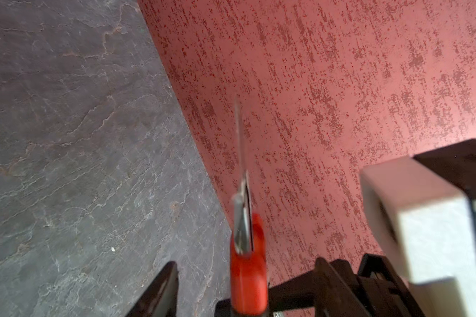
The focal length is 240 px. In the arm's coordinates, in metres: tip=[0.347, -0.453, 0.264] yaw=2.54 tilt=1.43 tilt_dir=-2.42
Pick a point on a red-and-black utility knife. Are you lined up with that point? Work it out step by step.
Red-and-black utility knife: pixel (247, 278)
Where the gripper would land, going straight down: (244, 274)
Error right in the image ≈ -0.013 m
Error up in the image ≈ -0.007 m
Image right, in the arm's axes = (cos(yaw), sin(yaw)) = (cos(2.54), sin(2.54)) = (-0.824, 0.566)
Image up, in the arm's axes = (-sin(yaw), cos(yaw)) = (-0.566, -0.824)
Move = error right × image right + error up × image up = -0.013 × (-0.824, 0.566) + (-0.007) × (-0.566, -0.824) = (0.015, -0.002) m
Goal = tip + move = (0.347, -0.453) + (0.015, -0.002) = (0.362, -0.455) m
Distance to move = √(0.015² + (-0.002)²) = 0.015 m
Lined up (within 0.02 m)? 0.015 < 0.02, so yes
